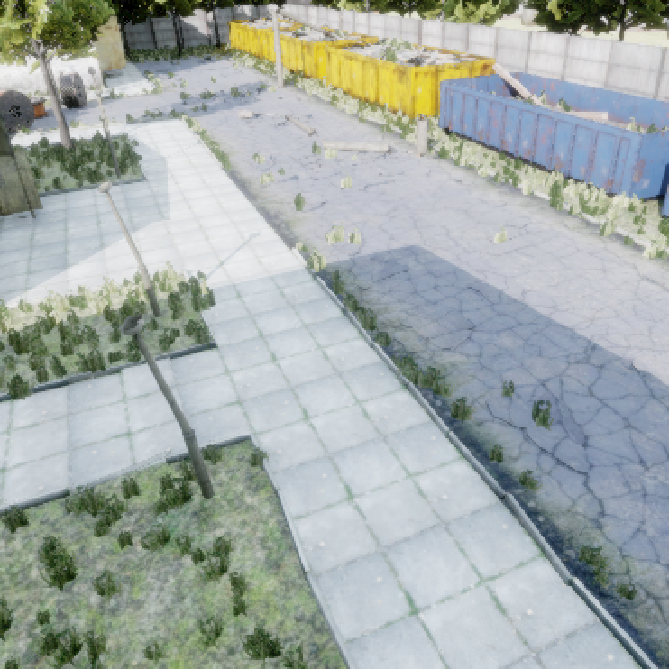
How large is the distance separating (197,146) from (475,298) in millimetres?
18109

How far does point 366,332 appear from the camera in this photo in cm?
1280

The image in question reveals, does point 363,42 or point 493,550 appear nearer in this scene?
point 493,550

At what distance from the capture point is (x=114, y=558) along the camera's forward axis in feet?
27.2

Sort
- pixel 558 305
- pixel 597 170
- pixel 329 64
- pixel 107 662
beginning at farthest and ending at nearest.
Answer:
pixel 329 64
pixel 597 170
pixel 558 305
pixel 107 662

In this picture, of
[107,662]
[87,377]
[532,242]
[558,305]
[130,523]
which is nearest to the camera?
[107,662]

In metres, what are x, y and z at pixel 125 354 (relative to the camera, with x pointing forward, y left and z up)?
(12.36, 4.42, -0.39)

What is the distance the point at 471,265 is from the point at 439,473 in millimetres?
7528

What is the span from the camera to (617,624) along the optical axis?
6.95m

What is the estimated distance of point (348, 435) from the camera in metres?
10.1

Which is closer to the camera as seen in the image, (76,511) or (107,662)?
(107,662)

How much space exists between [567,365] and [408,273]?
5.06 metres

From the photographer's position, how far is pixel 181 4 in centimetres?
5342

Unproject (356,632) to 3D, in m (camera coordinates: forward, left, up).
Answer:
(7.22, -0.27, -3.61)

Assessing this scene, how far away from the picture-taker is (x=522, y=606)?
736 cm

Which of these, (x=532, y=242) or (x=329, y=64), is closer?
(x=532, y=242)

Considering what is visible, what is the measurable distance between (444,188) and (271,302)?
9.55 meters

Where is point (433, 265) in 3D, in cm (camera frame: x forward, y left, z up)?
(1539, -268, 187)

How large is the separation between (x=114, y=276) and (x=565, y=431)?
1194cm

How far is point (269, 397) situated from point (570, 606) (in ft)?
19.8

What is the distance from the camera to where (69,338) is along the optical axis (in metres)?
13.2

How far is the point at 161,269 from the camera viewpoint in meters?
15.3

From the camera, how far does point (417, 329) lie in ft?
42.1
